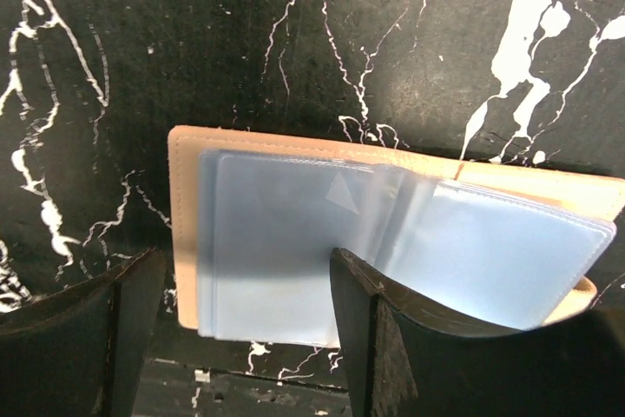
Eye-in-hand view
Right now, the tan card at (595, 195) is 12.7 centimeters from the gripper tips.
